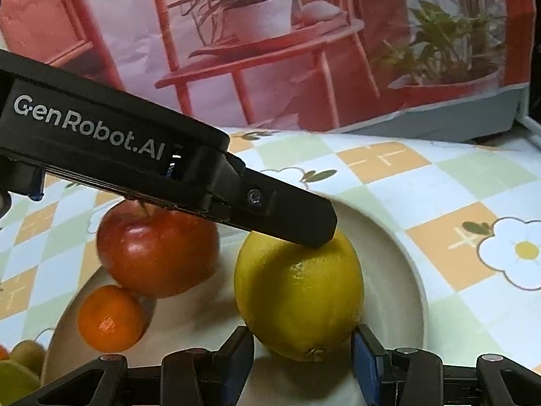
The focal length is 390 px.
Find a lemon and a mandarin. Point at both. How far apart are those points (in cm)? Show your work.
Lemon: at (300, 294), depth ≈ 12.9 cm
Mandarin: at (111, 318), depth ≈ 18.4 cm
Gap in the image plane ≈ 10.2 cm
Depth gap = 18.4 - 12.9 = 5.5 cm
Straight-line distance = √(gap in the image plane² + depth gap²) = √(10.2² + 5.5²) = 11.6 cm
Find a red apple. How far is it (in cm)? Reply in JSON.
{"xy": [158, 250], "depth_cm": 18.4}
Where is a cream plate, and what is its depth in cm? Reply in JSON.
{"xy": [412, 273], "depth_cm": 16.6}
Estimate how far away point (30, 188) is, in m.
0.106
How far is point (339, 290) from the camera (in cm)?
13.2
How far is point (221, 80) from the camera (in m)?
0.779
